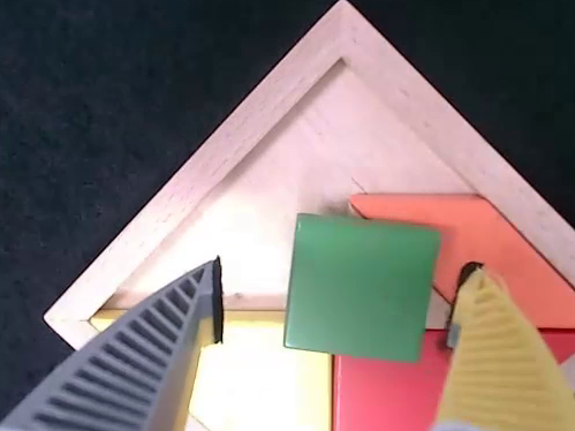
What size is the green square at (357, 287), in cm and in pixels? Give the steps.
Real span ≈ 3.4 cm
Edge pixels: (291, 279), (430, 296)
Span in the image = sqrt((430 - 291)^2 + (296 - 279)^2) = 140 px
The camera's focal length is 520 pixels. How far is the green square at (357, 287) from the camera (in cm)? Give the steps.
Distance from the camera = focal length * real span / span in the image = 520 * 3.4 / 140 = 12.6 cm
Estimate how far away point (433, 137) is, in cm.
13.2
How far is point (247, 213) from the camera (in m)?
0.14
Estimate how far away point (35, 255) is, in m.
0.15
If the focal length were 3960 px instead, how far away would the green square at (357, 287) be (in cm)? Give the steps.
Distance from the camera = focal length * real span / span in the image = 3960 * 3.4 / 140 = 96.2 cm
